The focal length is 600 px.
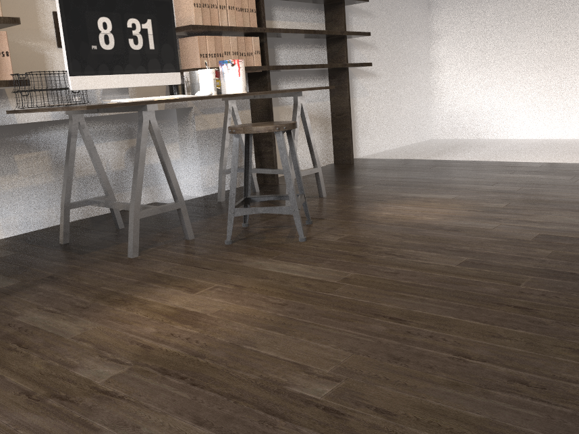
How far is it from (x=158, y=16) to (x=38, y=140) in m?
0.96

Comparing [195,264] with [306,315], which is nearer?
[306,315]

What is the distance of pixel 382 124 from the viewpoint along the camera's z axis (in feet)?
18.7

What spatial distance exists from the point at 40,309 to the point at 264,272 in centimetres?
78

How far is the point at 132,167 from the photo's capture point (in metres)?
3.78

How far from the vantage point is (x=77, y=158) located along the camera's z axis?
3.49 m

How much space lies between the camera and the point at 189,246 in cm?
273

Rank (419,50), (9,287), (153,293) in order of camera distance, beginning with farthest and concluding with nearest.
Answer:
(419,50), (9,287), (153,293)

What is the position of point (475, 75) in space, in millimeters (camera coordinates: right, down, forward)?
(1912, -1450, 6041)

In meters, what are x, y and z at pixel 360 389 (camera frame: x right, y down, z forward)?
(0.16, 0.39, 1.36)

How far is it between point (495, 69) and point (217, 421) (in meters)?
5.46

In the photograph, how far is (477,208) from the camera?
9.92ft

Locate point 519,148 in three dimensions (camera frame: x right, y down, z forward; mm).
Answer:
(2016, -597, 5158)

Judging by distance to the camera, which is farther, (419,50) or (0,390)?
(419,50)

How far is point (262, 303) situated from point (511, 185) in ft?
7.20

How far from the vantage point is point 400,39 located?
5.82m

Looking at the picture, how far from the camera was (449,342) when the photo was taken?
1546 mm

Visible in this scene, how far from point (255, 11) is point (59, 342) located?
276 centimetres

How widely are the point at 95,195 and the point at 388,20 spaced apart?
11.1ft

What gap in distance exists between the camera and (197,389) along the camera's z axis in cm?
142

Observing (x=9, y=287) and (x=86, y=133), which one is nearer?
(x=9, y=287)

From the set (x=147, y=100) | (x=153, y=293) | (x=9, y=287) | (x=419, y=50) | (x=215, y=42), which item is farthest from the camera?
(x=419, y=50)

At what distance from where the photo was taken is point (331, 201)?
11.5 ft
